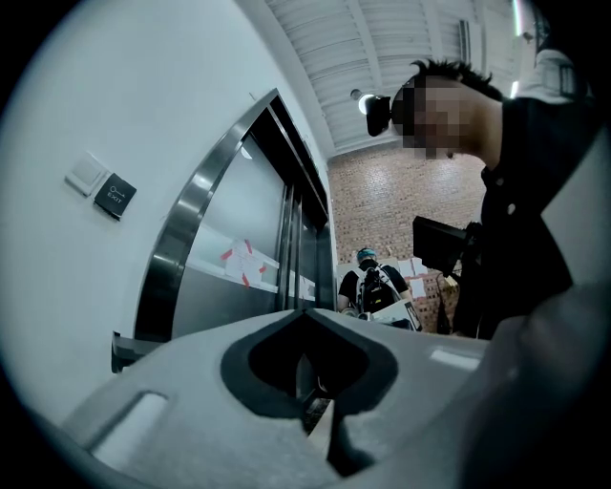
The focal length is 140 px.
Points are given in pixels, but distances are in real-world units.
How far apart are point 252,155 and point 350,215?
2.486 metres

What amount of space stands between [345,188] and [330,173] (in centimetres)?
89.2

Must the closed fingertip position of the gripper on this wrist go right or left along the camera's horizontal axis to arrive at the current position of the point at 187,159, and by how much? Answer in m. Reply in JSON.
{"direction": "left", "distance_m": 0.434}

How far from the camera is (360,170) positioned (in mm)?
3726

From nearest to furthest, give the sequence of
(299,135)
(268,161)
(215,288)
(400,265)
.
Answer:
(215,288) → (268,161) → (299,135) → (400,265)

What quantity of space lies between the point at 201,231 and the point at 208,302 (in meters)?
0.335

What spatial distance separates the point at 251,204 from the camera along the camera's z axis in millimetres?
1001

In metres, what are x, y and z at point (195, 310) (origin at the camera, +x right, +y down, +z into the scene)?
(-0.475, 0.294, 0.491)

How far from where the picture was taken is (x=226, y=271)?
27.58 inches

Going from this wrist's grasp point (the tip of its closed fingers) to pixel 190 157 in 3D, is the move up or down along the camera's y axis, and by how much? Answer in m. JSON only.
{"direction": "up", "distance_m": 0.365}

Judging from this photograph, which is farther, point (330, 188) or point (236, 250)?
point (330, 188)

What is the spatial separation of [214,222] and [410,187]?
391.3 centimetres

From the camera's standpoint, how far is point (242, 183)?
3.044 feet

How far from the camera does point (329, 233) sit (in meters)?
2.414

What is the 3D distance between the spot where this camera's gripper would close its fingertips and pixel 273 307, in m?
1.026

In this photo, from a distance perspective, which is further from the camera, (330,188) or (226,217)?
(330,188)

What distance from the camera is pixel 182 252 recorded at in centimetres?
32.6

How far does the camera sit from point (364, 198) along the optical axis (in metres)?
3.208

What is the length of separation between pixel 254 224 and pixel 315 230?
154.3 cm

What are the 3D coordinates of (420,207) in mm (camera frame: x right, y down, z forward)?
(2443, -741, 2582)

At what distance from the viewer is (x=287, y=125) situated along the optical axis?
156.6 cm

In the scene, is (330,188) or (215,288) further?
(330,188)

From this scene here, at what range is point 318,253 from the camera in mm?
2294

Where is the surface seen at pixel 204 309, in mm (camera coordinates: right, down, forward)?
(-457, 305, 533)

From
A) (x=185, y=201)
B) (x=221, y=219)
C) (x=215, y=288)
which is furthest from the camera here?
(x=221, y=219)

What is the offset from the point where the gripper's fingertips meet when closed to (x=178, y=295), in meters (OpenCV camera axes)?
(-0.517, 0.159, 0.329)

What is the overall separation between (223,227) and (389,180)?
153.02 inches
